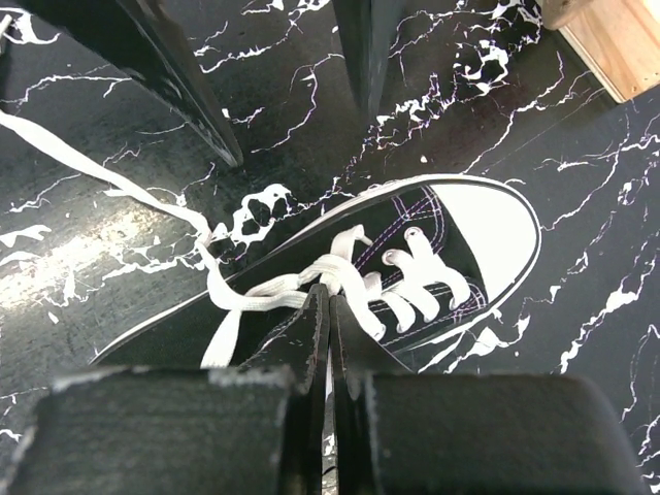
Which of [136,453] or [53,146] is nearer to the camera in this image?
[136,453]

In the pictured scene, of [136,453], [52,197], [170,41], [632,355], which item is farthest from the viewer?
[632,355]

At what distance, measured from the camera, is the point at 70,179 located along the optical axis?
0.694 ft

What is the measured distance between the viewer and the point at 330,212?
21.9cm

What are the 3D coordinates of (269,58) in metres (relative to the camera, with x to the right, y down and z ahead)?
(-0.039, -0.119, 0.246)

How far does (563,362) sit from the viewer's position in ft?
0.855

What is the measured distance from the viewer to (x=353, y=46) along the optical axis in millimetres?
143

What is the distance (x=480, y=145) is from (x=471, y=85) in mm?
44

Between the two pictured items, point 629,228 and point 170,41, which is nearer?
point 170,41

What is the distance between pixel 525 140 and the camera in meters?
0.279

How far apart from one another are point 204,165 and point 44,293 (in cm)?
10.4

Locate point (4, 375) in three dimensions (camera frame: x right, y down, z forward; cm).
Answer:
(-15.9, 6.0, 19.2)

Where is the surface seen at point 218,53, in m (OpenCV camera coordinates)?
(-0.069, -0.119, 0.239)

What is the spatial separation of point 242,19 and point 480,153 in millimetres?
173

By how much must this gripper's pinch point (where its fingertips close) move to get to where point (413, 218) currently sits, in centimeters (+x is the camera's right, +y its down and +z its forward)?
(4.2, -3.7, 5.9)

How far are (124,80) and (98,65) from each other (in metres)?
0.016

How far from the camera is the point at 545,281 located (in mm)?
266

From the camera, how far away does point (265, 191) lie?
0.766 feet

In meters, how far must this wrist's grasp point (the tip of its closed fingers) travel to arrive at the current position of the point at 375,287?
0.033

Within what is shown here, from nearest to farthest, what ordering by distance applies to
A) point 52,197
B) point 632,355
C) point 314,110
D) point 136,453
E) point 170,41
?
point 136,453 → point 170,41 → point 52,197 → point 314,110 → point 632,355

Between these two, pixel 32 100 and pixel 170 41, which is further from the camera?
pixel 32 100

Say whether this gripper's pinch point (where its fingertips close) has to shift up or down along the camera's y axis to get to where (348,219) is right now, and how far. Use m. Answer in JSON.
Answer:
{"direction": "up", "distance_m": 0.036}

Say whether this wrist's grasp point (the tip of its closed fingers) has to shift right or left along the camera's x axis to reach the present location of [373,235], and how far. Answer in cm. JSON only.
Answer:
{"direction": "right", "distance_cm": 2.2}

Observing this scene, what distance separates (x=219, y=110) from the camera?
15.0 cm

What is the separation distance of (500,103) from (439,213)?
12.6 cm

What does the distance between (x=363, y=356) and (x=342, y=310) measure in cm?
3.6

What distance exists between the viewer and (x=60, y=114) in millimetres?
215
